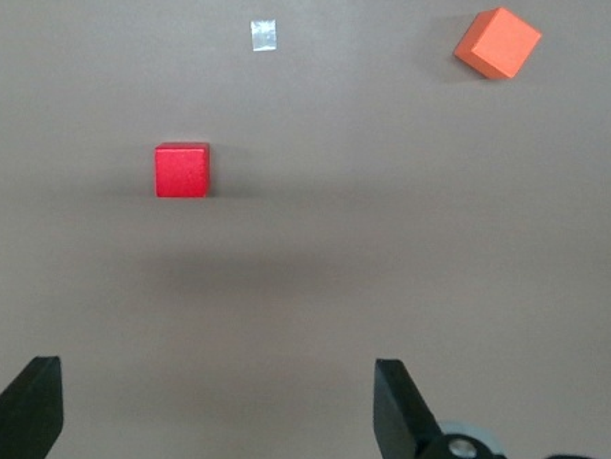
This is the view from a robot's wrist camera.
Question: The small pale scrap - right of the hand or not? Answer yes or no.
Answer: yes

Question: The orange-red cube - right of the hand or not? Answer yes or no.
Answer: yes

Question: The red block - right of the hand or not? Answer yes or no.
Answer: no

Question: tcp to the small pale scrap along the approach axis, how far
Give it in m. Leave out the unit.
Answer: 0.393

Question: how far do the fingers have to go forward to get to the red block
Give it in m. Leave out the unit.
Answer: 0.355

